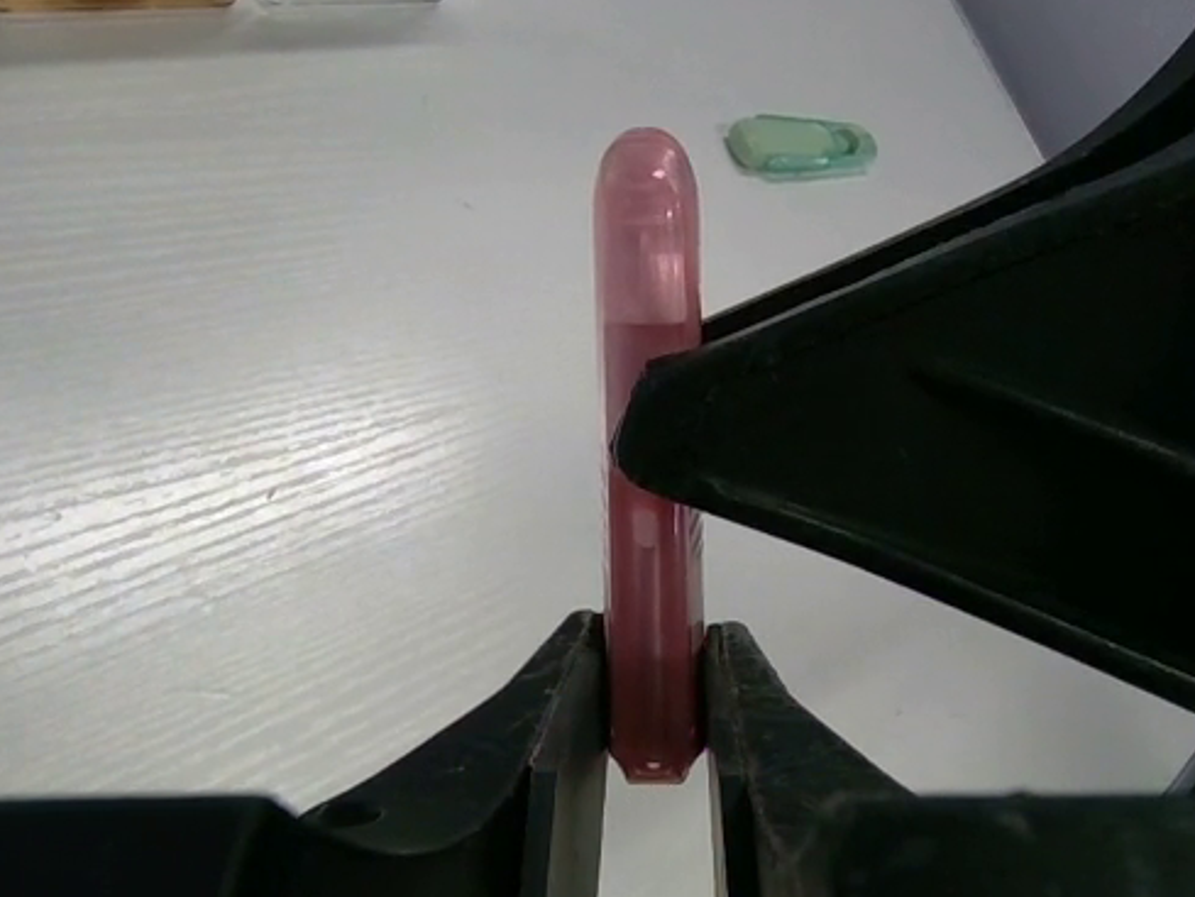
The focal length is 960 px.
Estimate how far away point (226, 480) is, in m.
0.26
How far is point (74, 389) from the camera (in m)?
0.24
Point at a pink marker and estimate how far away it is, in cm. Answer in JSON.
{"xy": [648, 201], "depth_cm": 10.9}
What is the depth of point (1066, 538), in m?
0.11
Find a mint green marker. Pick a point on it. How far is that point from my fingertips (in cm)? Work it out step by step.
Where the fingertips would meet: at (658, 636), depth ≈ 14.9 cm
Mint green marker: at (768, 145), depth ≈ 43.1 cm
Forward = object depth − fingertip depth = 43.1 − 14.9 = 28.2 cm
Right of the fingertips ≈ 3.9 cm
Down from the fingertips ≈ -19.1 cm
Distance = √(forward² + right² + down²) = √(28.2² + 3.9² + (-19.1)²) = 34.3 cm
